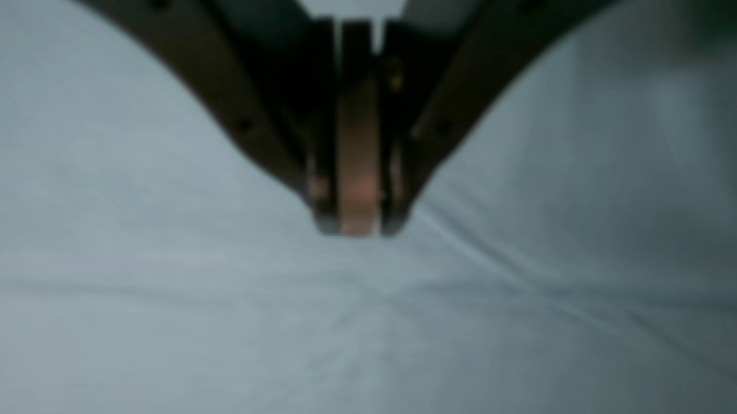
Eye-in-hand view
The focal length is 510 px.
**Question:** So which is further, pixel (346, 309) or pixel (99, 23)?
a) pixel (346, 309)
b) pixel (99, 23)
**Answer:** a

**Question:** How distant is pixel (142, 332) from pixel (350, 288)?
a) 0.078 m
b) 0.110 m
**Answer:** b

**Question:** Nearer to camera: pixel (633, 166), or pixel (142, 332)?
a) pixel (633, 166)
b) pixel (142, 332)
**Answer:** a

